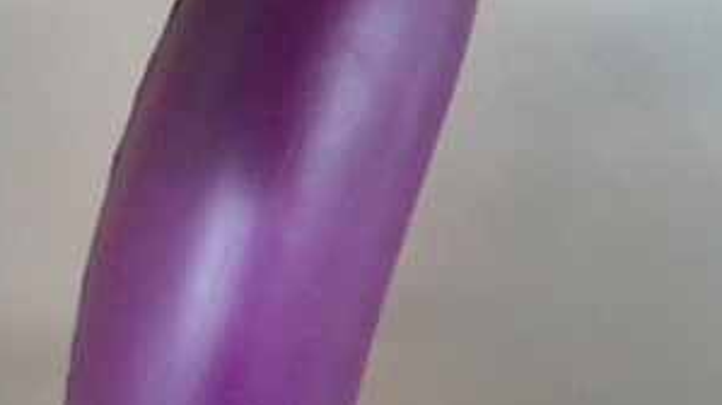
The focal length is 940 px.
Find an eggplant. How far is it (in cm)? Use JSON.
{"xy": [295, 90], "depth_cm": 10.2}
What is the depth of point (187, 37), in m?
0.109
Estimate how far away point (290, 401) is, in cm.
11.2
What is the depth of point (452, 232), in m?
0.297
